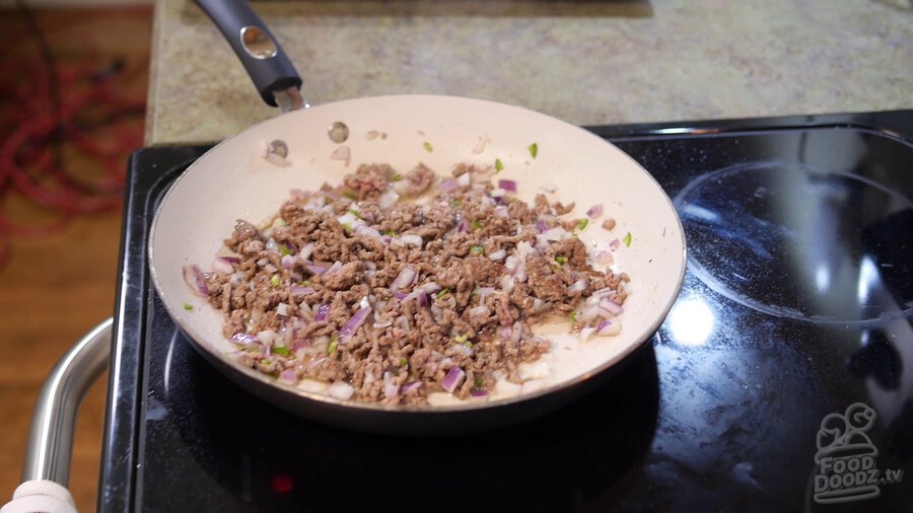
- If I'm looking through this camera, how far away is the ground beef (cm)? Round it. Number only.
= 62
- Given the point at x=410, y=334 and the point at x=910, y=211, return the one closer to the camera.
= point at x=410, y=334
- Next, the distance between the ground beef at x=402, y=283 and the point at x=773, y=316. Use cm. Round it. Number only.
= 21
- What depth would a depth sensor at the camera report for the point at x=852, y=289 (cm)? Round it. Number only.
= 65
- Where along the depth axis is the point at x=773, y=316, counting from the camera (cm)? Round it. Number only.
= 63
